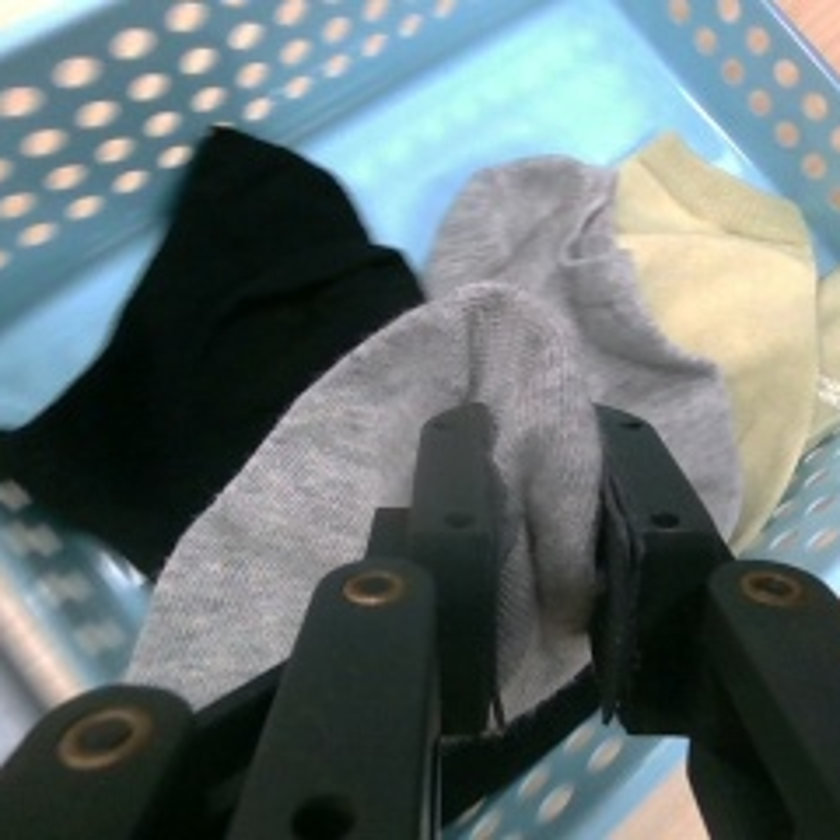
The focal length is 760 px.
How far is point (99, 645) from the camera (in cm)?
18.0
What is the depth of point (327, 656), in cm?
6.2
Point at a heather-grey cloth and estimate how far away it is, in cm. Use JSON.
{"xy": [337, 449], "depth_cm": 12.4}
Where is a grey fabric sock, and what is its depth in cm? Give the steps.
Location: (526, 236)
Endpoints: (467, 190), (730, 405)
Apparent span = √((730 − 467)² + (405 − 190)²) = 340 px
Physical span ≈ 10.4 cm
Depth = focal length × physical span ÷ apparent span = 760 × 10.4 ÷ 340 = 23.2 cm
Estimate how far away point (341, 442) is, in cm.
12.4
